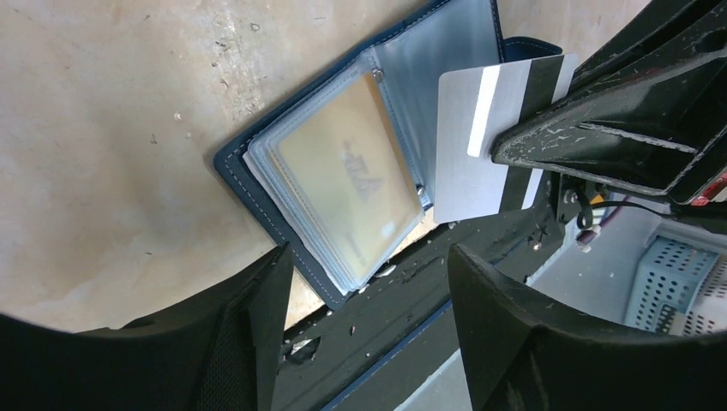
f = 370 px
**What's the length of the vector from point (241, 20) to point (621, 151)?
[A] 16.8 centimeters [B] 9.2 centimeters**
A

**Estimate depth: point (596, 27).
[A] 57.5 centimeters [B] 29.2 centimeters**
B

**How much farther from the viewer is point (402, 365) than point (240, 150)?
[A] 11.8 centimeters [B] 25.0 centimeters [C] 53.3 centimeters [D] 5.5 centimeters**
A

**Find the distance between point (267, 226) and the camera.
[A] 15.3 centimeters [B] 9.3 centimeters [C] 25.0 centimeters**
A

**Point (621, 151) or point (201, 184): which one is farther away from the camera?
[A] point (201, 184) [B] point (621, 151)**
B

**depth of point (241, 20)
[A] 58.2 centimeters [B] 27.3 centimeters [C] 12.8 centimeters [D] 124.2 centimeters**
C

